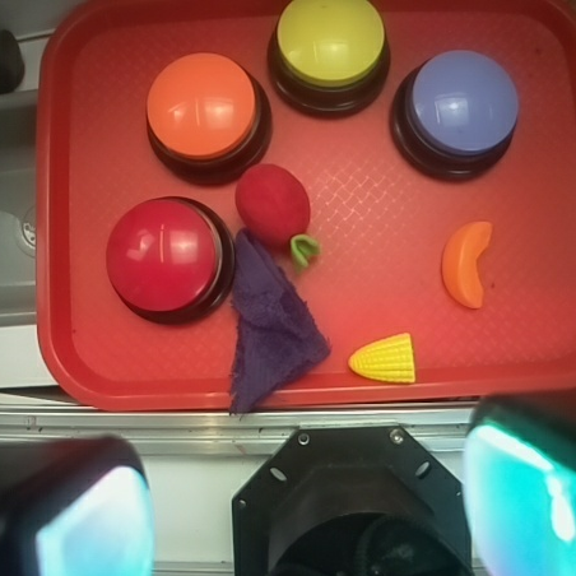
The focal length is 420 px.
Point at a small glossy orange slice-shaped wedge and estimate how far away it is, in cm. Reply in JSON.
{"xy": [468, 265], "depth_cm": 28.3}
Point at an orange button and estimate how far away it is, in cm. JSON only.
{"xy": [201, 108], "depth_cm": 26.3}
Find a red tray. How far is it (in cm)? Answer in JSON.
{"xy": [562, 255], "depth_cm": 30.0}
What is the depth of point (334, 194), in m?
0.297
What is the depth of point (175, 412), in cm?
28.8
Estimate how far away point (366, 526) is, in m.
0.200
